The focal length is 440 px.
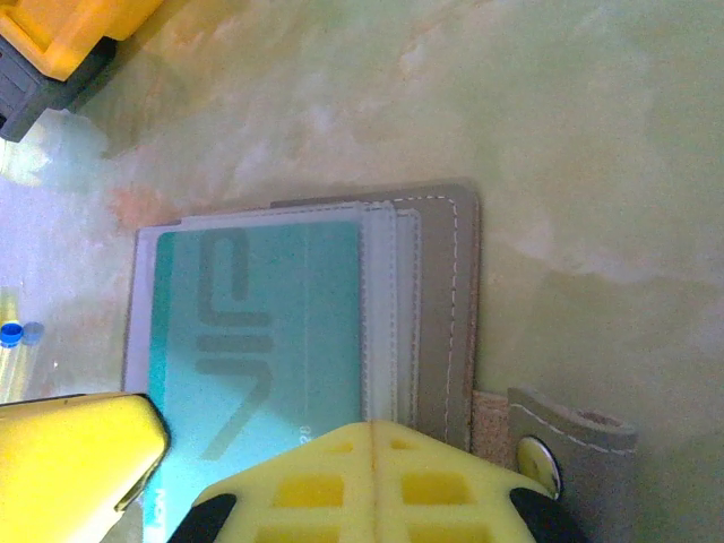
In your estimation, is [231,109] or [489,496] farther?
[231,109]

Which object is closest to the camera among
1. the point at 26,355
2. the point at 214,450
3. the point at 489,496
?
the point at 489,496

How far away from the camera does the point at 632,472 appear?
0.064 m

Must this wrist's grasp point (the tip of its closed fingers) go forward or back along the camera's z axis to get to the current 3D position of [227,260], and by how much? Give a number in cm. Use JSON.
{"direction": "forward", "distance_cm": 2.7}

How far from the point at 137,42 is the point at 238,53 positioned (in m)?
0.099

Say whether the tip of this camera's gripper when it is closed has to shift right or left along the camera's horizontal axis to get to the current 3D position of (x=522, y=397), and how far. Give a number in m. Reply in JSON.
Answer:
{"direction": "right", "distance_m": 0.026}

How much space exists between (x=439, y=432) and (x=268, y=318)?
50mm

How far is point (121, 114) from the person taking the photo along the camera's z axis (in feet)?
0.735

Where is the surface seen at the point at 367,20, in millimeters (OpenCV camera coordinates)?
(0, -62, 108)

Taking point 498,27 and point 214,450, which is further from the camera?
point 214,450

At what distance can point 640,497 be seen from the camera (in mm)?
66

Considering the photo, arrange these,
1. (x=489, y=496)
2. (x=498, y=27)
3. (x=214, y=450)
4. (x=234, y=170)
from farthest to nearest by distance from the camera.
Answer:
(x=234, y=170)
(x=214, y=450)
(x=498, y=27)
(x=489, y=496)

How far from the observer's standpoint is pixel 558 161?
7.6cm

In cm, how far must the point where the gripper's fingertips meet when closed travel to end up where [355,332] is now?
2.4

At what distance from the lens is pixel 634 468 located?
66 mm

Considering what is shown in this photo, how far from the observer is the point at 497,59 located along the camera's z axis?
0.084m

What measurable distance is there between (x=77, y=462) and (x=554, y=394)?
0.102m

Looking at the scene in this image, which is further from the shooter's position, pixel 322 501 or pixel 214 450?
pixel 214 450

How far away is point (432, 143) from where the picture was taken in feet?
0.309

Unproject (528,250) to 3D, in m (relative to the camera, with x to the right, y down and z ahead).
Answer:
(0.030, -0.004, 0.080)

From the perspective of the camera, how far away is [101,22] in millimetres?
160

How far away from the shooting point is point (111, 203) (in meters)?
0.233

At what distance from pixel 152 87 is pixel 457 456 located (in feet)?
0.667

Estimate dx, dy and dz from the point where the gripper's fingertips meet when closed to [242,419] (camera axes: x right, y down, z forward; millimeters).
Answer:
(-33, 1, 20)

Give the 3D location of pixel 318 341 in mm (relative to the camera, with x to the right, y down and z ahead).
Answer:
(-11, 16, 101)

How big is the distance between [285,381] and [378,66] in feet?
0.259

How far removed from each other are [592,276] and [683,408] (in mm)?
23
